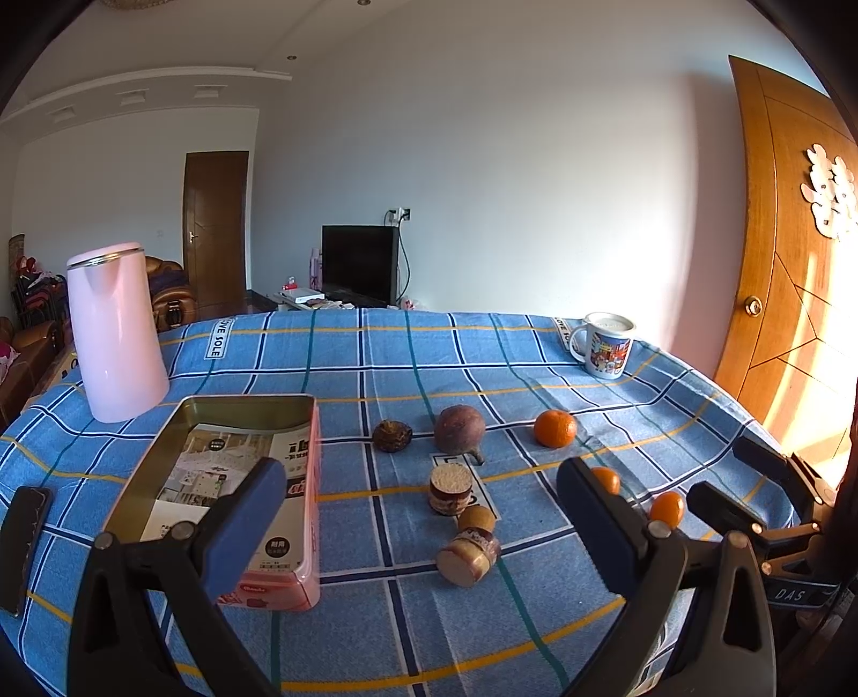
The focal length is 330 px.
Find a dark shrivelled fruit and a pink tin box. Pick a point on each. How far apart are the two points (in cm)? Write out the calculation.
Dark shrivelled fruit: pixel (460, 427), depth: about 29.2 cm
Pink tin box: pixel (209, 444), depth: about 28.1 cm
Gap in the image plane: about 25.3 cm
Depth gap = 29.2 - 28.1 = 1.1 cm
Straight-line distance = sqrt(gap in the image plane^2 + depth gap^2) = sqrt(25.3^2 + 1.1^2) = 25.3 cm
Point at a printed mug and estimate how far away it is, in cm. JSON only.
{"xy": [606, 351], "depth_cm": 48.8}
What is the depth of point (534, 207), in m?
1.223
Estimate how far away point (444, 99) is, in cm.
132.2
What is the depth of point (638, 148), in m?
0.814
